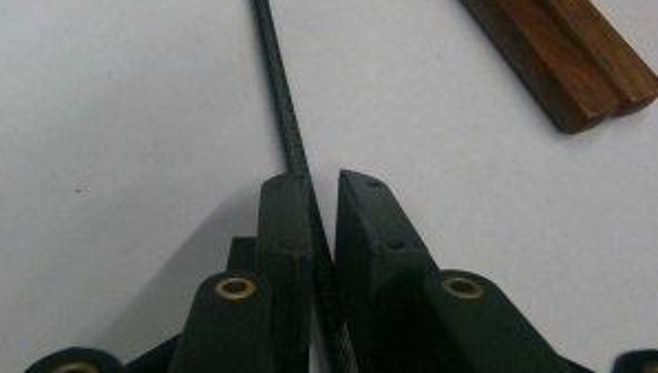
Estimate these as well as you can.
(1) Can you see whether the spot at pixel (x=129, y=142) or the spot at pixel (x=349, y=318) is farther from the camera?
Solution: the spot at pixel (x=129, y=142)
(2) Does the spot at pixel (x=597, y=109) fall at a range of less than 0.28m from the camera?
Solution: yes
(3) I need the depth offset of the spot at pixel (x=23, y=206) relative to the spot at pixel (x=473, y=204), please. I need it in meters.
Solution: -0.028m
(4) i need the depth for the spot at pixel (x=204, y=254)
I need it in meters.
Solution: 0.107m
